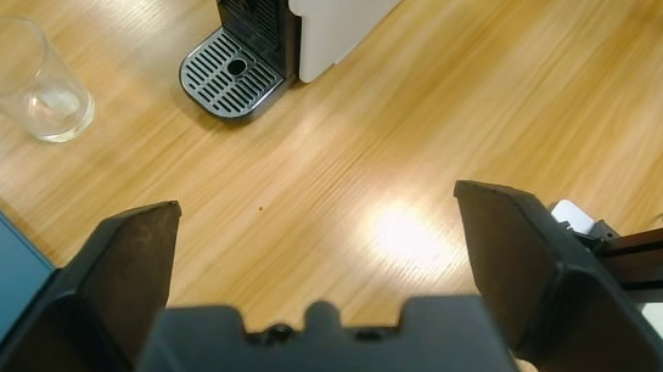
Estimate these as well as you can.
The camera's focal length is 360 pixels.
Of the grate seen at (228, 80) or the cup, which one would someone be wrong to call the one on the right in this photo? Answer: The cup
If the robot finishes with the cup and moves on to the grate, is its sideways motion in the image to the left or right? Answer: Right
